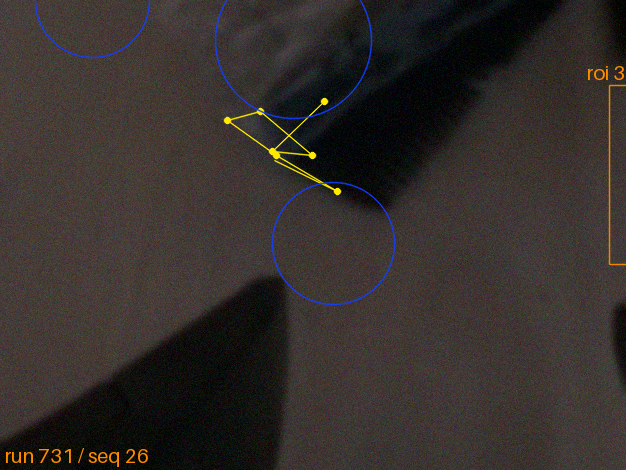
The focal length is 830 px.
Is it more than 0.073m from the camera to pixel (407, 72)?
Yes
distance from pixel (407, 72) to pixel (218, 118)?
Around 0.036m
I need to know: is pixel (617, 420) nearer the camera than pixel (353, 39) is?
Yes
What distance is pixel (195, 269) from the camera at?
Around 0.127m
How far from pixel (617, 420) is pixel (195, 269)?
Around 0.068m
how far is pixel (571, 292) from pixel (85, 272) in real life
Around 0.076m
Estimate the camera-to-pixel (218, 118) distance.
Around 0.139m
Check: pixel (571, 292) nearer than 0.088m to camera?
No
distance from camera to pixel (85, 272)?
Around 0.125m
